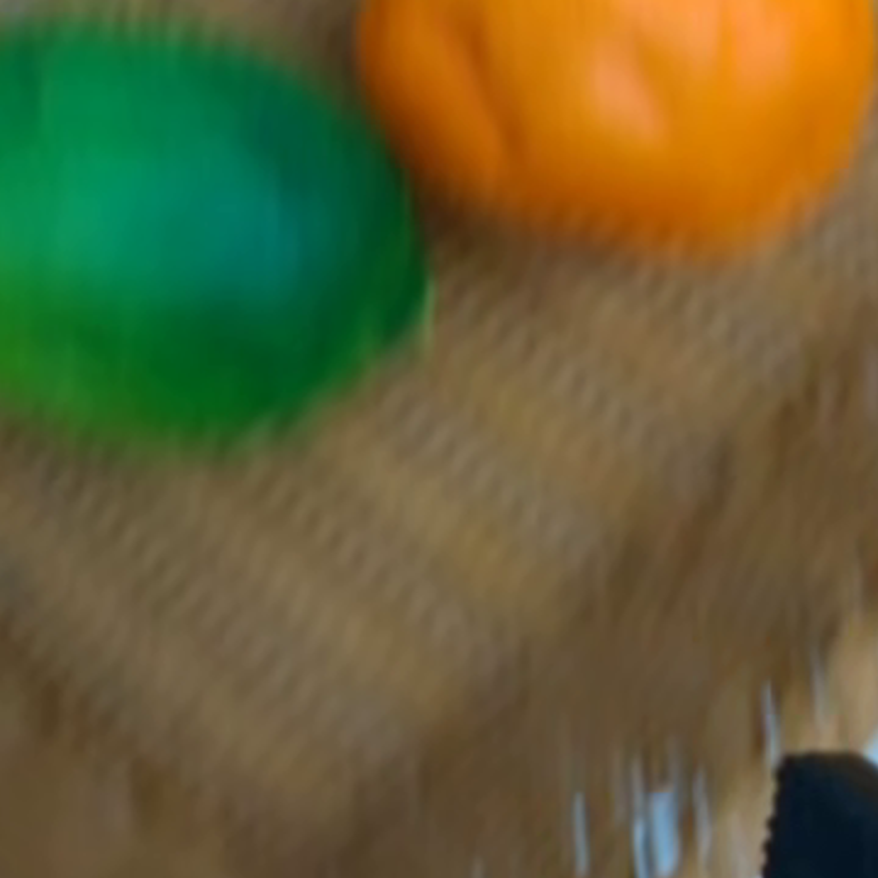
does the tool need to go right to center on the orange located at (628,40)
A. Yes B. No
A
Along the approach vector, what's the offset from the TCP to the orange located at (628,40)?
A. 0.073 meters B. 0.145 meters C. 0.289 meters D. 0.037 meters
A
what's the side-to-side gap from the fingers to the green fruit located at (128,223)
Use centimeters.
1.8 centimeters left
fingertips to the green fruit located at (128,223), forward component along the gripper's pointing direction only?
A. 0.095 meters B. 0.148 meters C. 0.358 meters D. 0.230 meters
A
